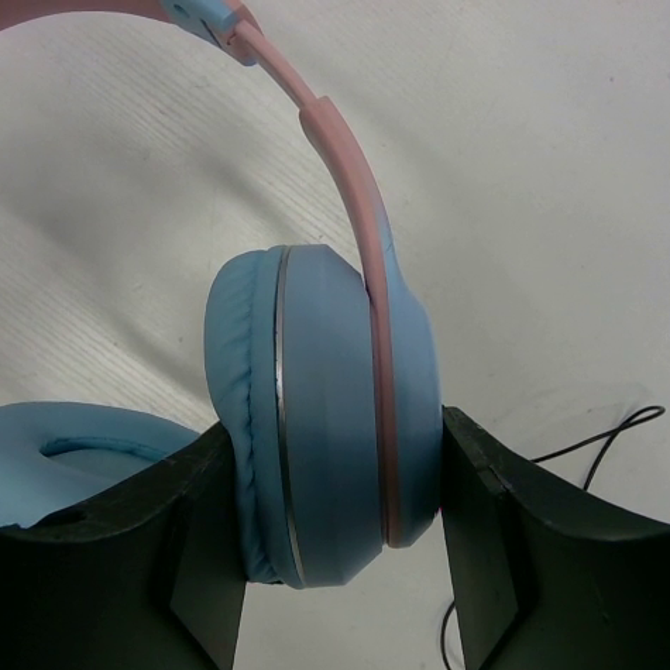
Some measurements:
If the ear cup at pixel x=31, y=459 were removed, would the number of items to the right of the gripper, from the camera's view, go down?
no

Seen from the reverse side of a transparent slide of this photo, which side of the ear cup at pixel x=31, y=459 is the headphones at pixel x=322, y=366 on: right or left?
left

